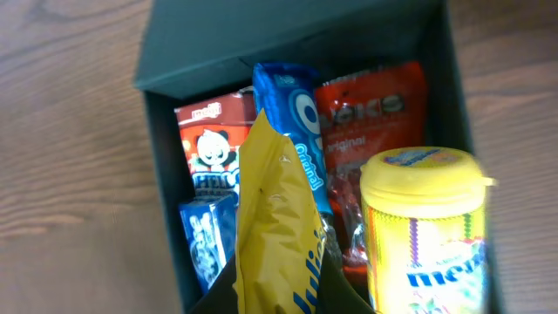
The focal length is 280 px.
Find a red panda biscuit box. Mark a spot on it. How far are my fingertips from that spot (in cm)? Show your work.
Where the fingertips would meet: at (275, 259), depth ~ 9.5 cm
Red panda biscuit box: at (215, 120), depth ~ 20.2 cm
Ahead = object depth - fingertip depth = 20.2 - 9.5 = 10.7 cm
Right of the fingertips ~ -4.3 cm
Down from the fingertips ~ -6.0 cm
Distance = sqrt(ahead**2 + right**2 + down**2) = sqrt(10.7**2 + (-4.3)**2 + (-6.0)**2) = 13.0 cm
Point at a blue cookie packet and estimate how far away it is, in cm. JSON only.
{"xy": [207, 214], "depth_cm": 18.4}
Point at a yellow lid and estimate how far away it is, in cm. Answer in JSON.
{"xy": [425, 182], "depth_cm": 12.1}
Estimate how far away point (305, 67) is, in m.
0.206
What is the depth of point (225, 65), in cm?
18.8
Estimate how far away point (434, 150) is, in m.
0.141
